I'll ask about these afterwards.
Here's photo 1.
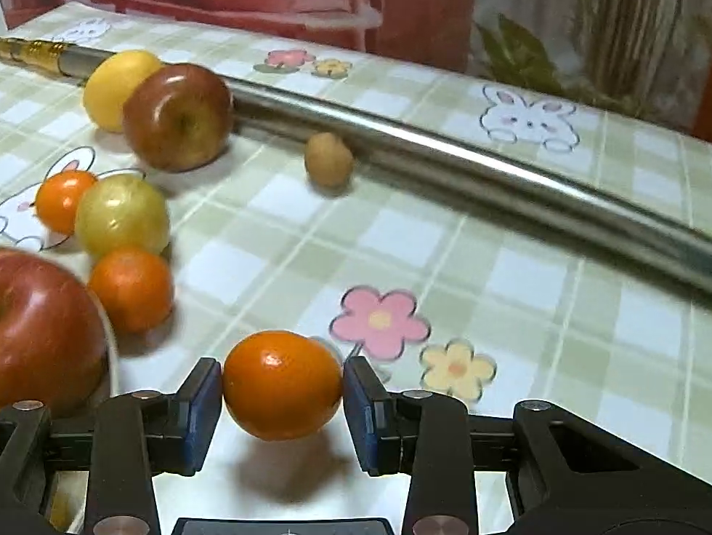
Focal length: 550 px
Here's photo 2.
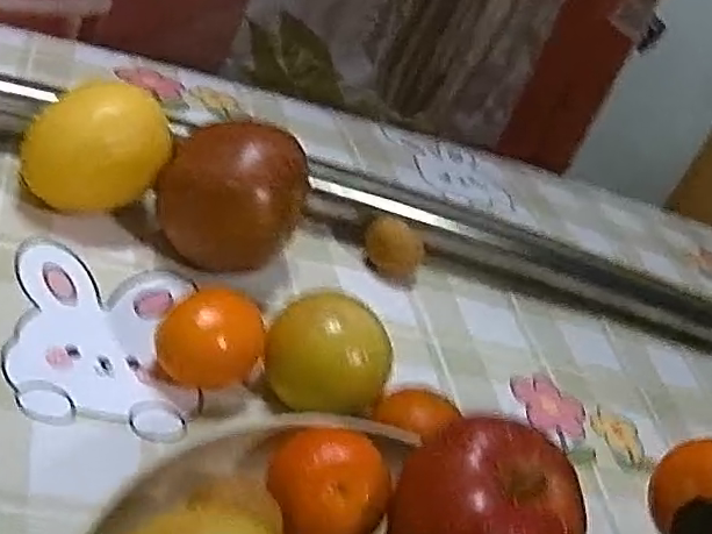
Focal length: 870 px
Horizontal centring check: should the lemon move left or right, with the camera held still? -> right
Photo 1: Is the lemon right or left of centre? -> left
